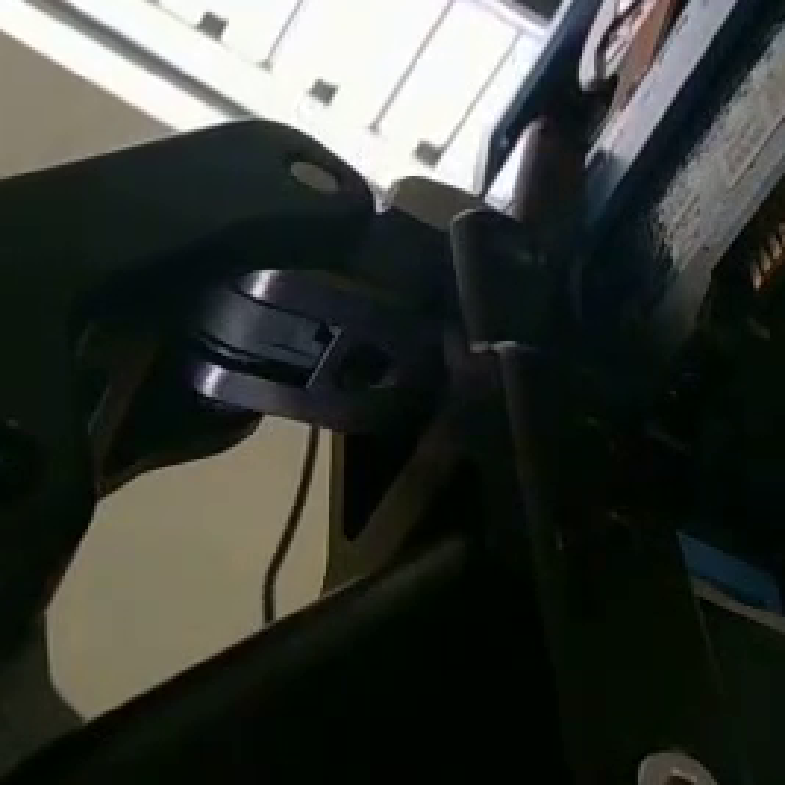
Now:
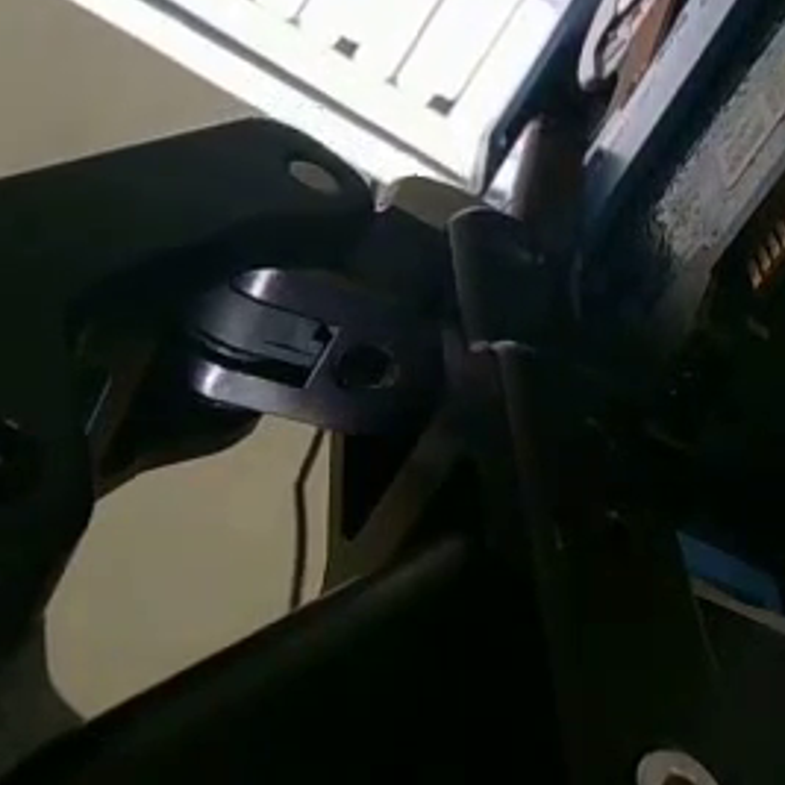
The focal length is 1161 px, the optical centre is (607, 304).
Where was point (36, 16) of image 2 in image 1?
hidden
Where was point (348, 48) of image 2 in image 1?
[325, 92]
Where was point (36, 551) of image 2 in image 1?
on the gripper
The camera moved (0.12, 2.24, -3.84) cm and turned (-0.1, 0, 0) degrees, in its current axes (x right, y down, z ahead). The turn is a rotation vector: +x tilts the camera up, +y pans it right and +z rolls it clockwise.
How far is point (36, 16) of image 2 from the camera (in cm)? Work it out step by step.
In image 1: hidden, so can't triangulate
Depth ~ 124.2 cm
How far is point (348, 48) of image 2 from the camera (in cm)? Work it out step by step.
In image 1: (325, 92)
Lens distortion: small
With the camera's turn undone = (325, 92) rotated by (0.1, 0, 0) degrees = (325, 90)
Disparity in y = 90 - 48 = 42 px
Pixels from centre = 90 - 304 = -214 px
Depth = (focal length * move down - pixels from centre * move ahead) / disparity = (1161 * 2.24 - (-214) * (-3.84)) / 42 = (2600.64 - 821.76) / 42 = 1778.88 / 42 = 42.4 cm
